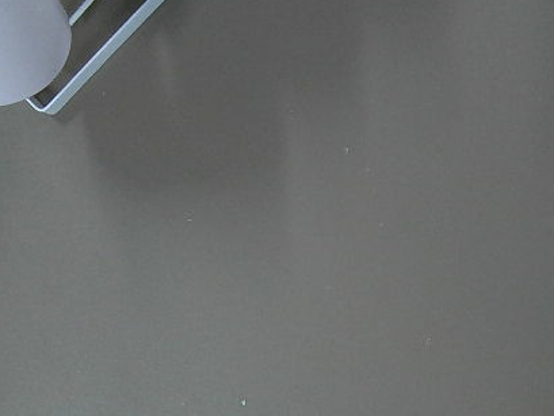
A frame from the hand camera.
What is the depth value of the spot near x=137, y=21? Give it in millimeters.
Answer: Looks like 380 mm.
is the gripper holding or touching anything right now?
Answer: no, i can't see a gripper holding or touching anything here.
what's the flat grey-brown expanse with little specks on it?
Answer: a plain, flat surface
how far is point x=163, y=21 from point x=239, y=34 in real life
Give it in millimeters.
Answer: Roughly 46 mm.
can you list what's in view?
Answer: there's a pale rounded object, a light-coloured angular frame and a plain surface with a few small specks.
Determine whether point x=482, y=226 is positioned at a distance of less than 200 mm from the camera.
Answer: No.
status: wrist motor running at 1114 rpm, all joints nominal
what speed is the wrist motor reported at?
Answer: the wrist motor is reported at 1114 rpm.
